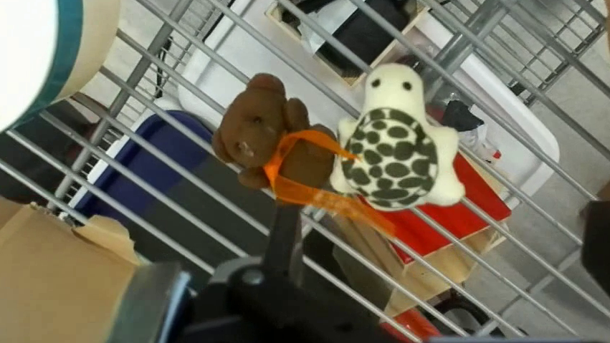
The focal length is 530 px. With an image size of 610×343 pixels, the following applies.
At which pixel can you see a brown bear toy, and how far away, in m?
[255,132], 0.225 m

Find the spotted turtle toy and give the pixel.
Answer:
(393,157)

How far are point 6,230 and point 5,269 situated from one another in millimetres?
22

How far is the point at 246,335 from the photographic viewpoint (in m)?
0.116

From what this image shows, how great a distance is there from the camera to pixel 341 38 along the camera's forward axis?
572 millimetres

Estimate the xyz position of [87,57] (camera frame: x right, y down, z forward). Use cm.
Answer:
(-8.7, -4.6, 22.0)

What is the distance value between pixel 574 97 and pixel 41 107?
880 mm

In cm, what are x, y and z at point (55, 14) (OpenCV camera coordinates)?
(-8.4, -5.4, 18.7)

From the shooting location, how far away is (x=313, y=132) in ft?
0.706

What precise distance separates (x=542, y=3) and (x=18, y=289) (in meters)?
0.825

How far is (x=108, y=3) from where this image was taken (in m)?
0.223

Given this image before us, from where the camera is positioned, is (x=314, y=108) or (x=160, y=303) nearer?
(x=160, y=303)

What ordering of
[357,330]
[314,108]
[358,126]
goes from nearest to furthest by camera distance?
[357,330] < [358,126] < [314,108]

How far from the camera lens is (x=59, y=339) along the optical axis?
0.841 feet

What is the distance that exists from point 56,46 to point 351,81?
17.51 inches

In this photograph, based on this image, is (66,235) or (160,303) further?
(66,235)

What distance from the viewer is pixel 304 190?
0.236 m

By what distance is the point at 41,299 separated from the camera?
265 millimetres

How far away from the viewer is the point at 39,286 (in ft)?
0.882
